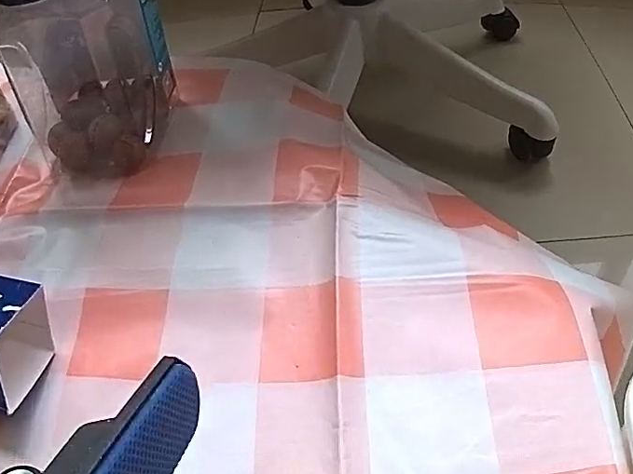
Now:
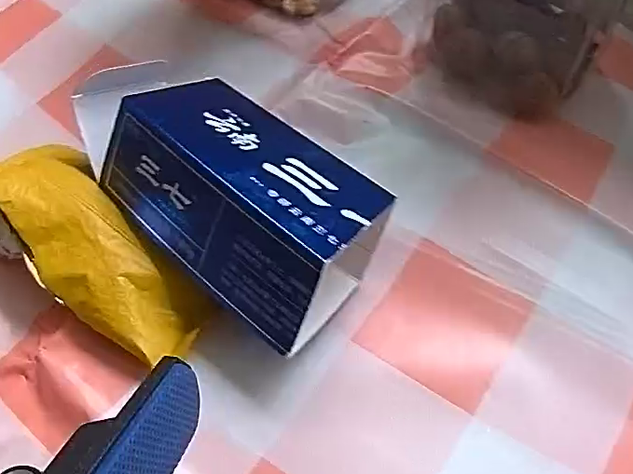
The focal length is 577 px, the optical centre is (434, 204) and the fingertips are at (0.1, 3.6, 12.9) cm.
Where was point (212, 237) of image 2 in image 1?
out of view
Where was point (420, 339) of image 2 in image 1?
[107, 351]
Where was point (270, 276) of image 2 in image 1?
out of view
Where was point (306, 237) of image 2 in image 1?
out of view
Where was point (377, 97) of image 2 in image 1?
[32, 216]
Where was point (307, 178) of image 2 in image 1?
out of view
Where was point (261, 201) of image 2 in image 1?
out of view
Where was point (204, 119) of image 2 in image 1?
out of view
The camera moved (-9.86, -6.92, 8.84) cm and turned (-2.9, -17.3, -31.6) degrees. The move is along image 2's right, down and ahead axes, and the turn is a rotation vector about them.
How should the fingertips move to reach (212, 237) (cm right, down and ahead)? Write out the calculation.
Match in image 1: out of view, so can't triangulate
Estimated depth ≈ 18.6 cm
Right of the camera ≈ -7.6 cm
Down from the camera ≈ 1.1 cm
Offset = (right, down, depth) - fingertips = (-7.6, 1.1, 18.6) - (0.1, 3.6, 12.9) = (-7.7, -2.5, 5.7) cm
Would the fingertips close on that exact spot? no
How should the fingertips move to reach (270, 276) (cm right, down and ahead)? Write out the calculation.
Match in image 1: out of view, so can't triangulate
Estimated depth ≈ 18.1 cm
Right of the camera ≈ -5.3 cm
Down from the camera ≈ 2.3 cm
Offset = (right, down, depth) - fingertips = (-5.3, 2.3, 18.1) - (0.1, 3.6, 12.9) = (-5.4, -1.3, 5.2) cm
Would the fingertips close on that exact spot? no
